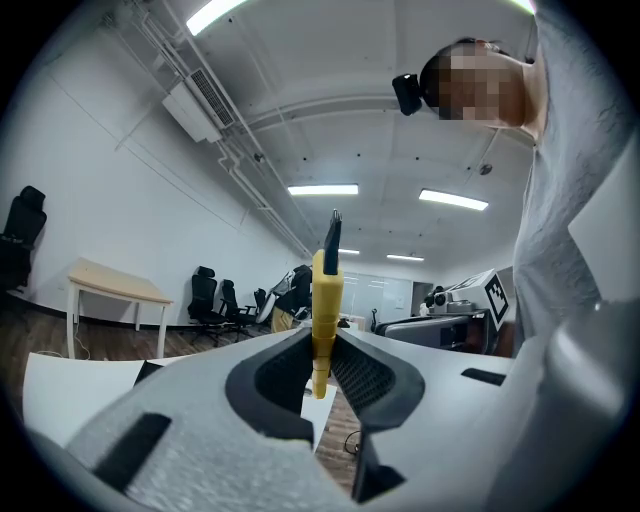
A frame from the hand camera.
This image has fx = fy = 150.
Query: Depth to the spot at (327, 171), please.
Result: From where the picture was taken, the spot at (327, 171) is about 277.3 centimetres away.
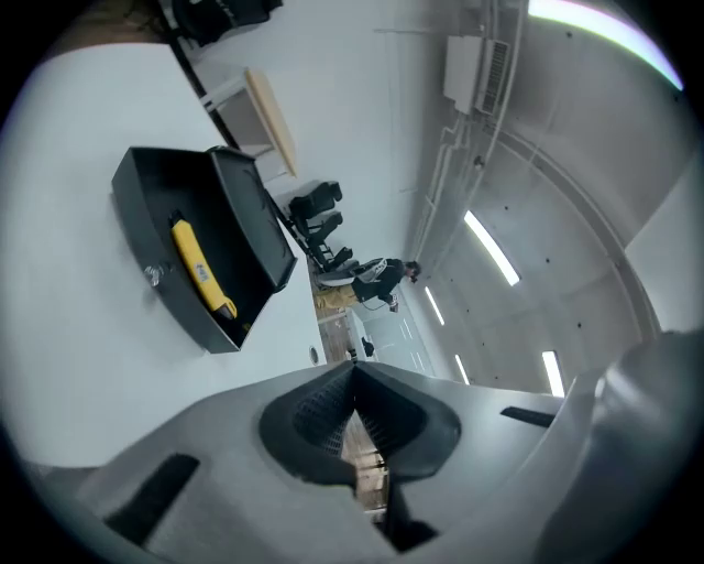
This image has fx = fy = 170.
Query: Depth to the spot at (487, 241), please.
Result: From where the picture was taken, the spot at (487, 241) is about 176.6 centimetres away.
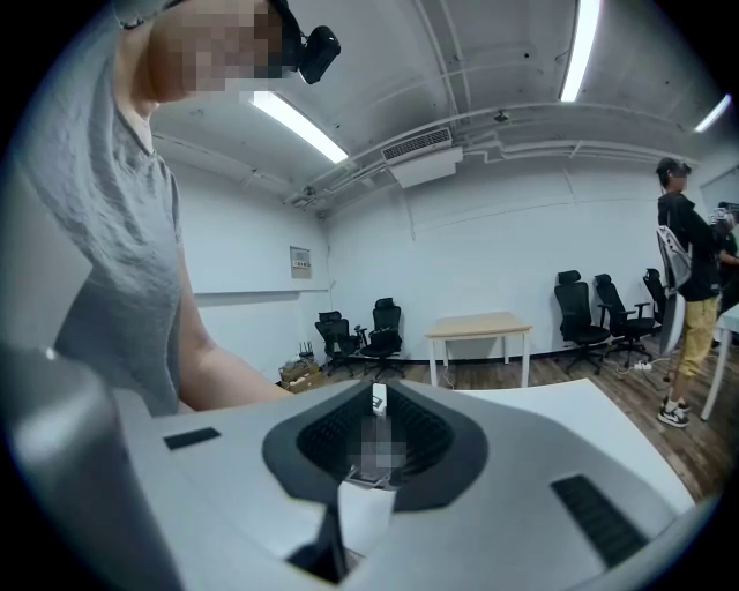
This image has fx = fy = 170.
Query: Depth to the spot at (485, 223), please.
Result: From where the picture was taken, the spot at (485, 223) is about 202.1 centimetres away.
